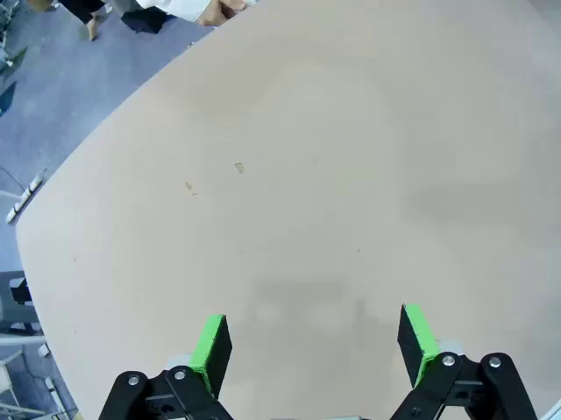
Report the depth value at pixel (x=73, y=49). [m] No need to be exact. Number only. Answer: 1.75
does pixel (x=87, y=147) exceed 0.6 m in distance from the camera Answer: no
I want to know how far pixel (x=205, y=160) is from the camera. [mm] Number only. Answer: 312
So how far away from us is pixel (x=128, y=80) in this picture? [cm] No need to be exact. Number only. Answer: 151
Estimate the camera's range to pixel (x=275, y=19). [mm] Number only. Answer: 325
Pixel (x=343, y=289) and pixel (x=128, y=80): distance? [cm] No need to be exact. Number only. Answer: 173
